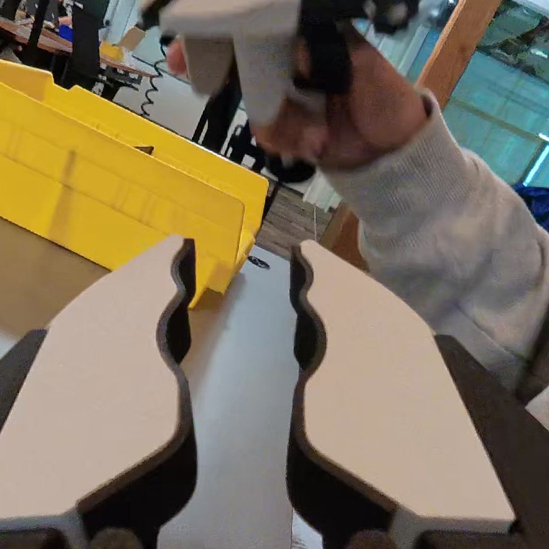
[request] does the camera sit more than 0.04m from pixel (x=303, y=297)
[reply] yes
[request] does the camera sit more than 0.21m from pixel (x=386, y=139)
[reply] yes
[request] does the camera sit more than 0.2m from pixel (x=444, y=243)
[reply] yes
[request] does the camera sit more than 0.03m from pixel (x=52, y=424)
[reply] yes
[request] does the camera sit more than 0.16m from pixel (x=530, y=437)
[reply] no
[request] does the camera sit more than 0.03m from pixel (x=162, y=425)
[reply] yes
